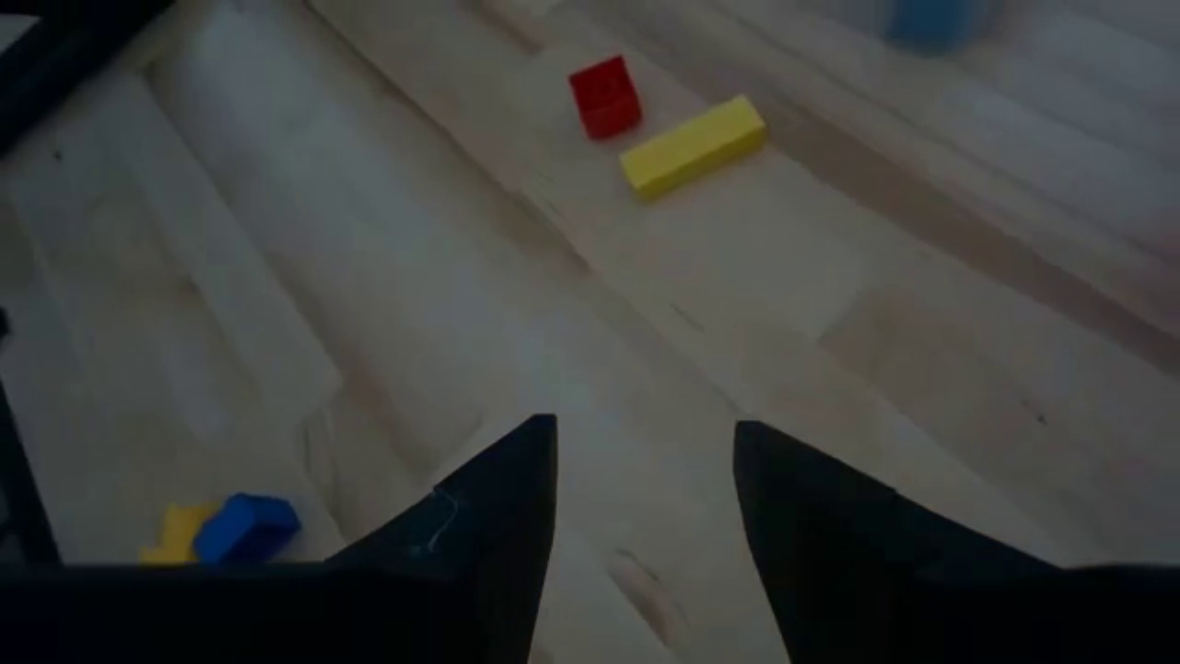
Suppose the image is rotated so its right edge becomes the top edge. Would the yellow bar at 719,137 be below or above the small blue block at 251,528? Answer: above
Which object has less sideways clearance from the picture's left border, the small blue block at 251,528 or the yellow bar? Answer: the small blue block
